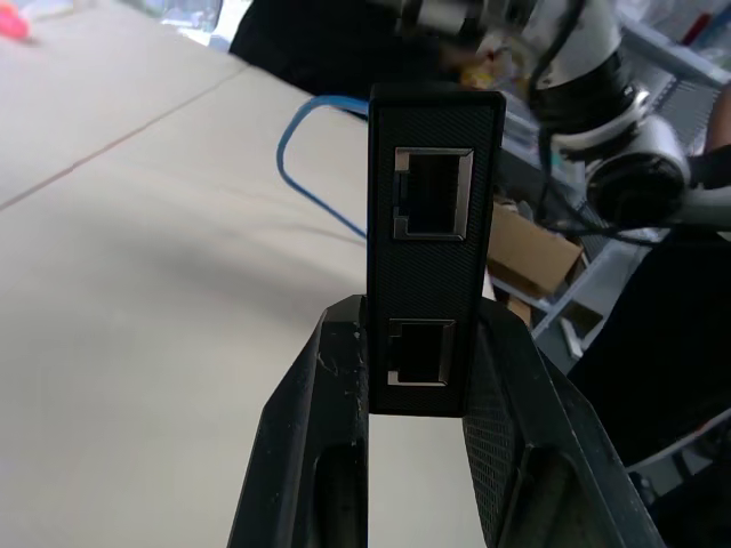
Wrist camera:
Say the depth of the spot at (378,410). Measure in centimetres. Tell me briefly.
Roughly 8.9 centimeters from the viewpoint.
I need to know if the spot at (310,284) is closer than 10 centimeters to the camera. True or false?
false
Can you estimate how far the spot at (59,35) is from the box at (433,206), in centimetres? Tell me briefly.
It comes to 56.5 centimeters.
